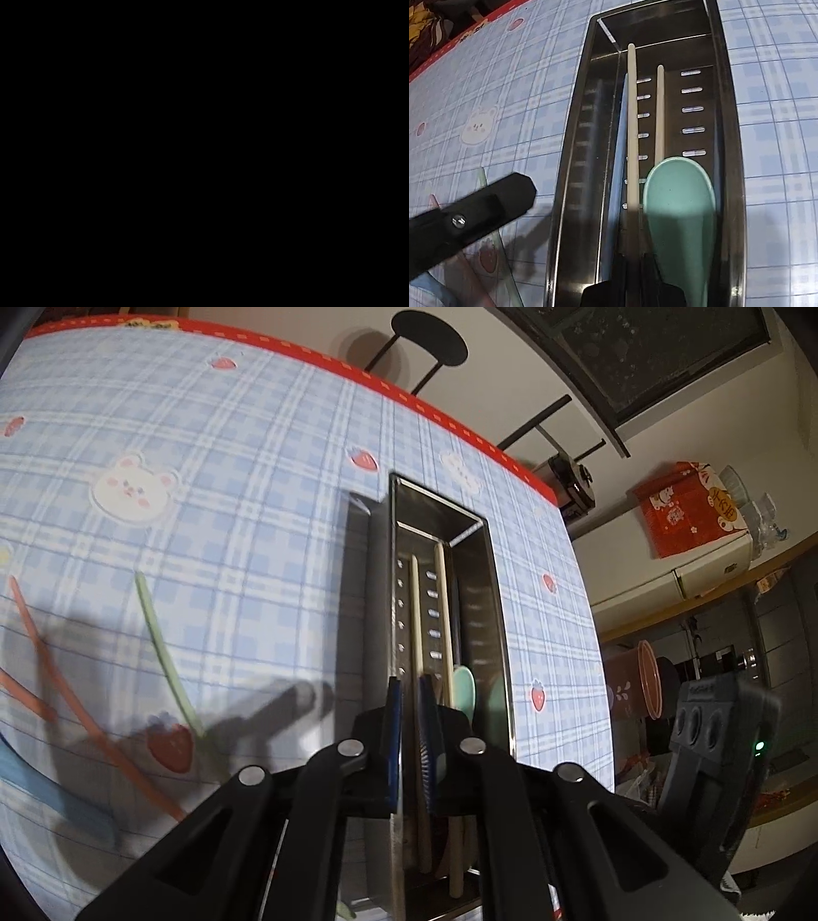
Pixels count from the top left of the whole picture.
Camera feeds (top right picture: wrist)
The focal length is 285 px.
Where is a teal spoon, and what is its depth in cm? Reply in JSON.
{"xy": [679, 214], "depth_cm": 13.8}
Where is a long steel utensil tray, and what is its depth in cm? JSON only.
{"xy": [728, 102], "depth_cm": 12.7}
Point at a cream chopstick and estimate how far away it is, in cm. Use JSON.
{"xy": [660, 112], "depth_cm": 18.4}
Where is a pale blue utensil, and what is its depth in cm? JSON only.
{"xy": [618, 158], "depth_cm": 18.4}
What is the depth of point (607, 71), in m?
0.197
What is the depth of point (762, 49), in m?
0.172
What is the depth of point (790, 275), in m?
0.127
